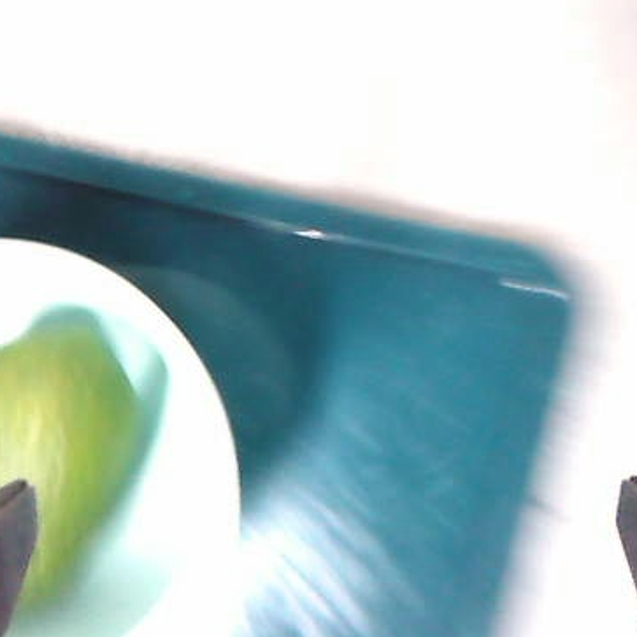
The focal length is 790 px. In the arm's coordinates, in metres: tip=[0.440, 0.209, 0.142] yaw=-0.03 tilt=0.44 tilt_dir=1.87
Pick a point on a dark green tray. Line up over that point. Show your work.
Dark green tray: at (379, 351)
Going straight down, the gripper lands at: (384, 430)
Gap right in the image ≈ -0.002 m
Gap up in the image ≈ 0.023 m
Image right, in the arm's axes = (cos(yaw), sin(yaw)) = (cos(-0.03), sin(-0.03)) = (1.000, -0.030)
Image up, in the arm's axes = (-sin(yaw), cos(yaw)) = (0.030, 1.000)
Move = gap right * image right + gap up * image up = -0.002 * (1.000, -0.030) + 0.023 * (0.030, 1.000) = (-0.001, 0.023) m
Goal = tip + move = (0.440, 0.209) + (-0.001, 0.023) = (0.439, 0.232) m
Distance to move = sqrt((-0.001)^2 + 0.023^2) = 0.023 m
Lined up before the move (within 0.02 m)? 0.023 >= 0.02, so no
